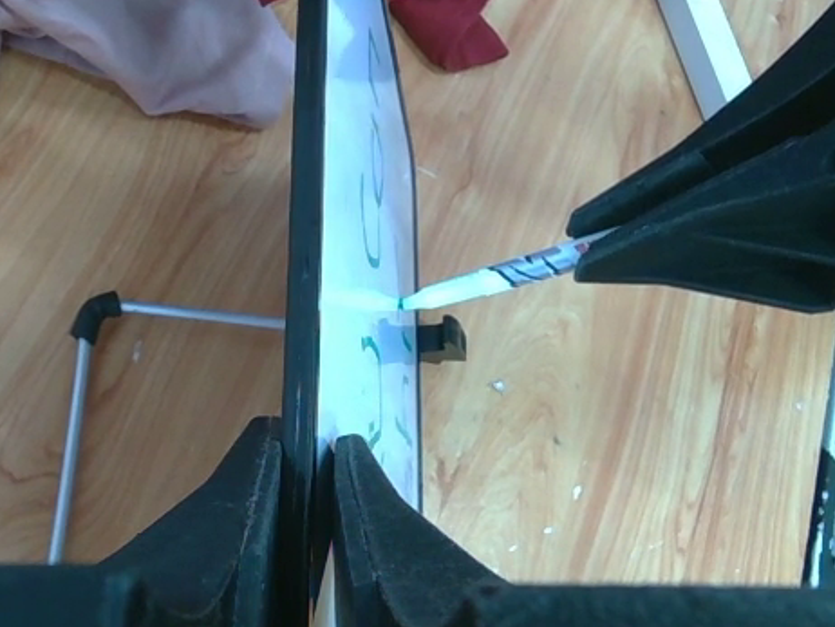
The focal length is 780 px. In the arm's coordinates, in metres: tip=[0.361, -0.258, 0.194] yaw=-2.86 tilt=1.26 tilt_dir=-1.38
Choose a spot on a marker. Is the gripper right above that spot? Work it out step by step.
Marker: at (553, 261)
Where the gripper would land: (189, 548)
Gap right in the picture: about 0.098 m
Gap up in the picture: about 0.084 m
Picture right, in the arm's axes = (cos(yaw), sin(yaw)) = (cos(-2.86), sin(-2.86)) = (-0.961, -0.278)
Picture up, in the arm's axes = (-sin(yaw), cos(yaw)) = (0.278, -0.961)
Move = gap right * picture right + gap up * picture up = 0.098 * (-0.961, -0.278) + 0.084 * (0.278, -0.961) = (-0.071, -0.108) m
New position = tip + move = (0.361, -0.258) + (-0.071, -0.108) = (0.290, -0.366) m
Length of the move = sqrt((-0.071)^2 + (-0.108)^2) = 0.129 m
Lined up (within 0.02 m)? 0.129 >= 0.02, so no
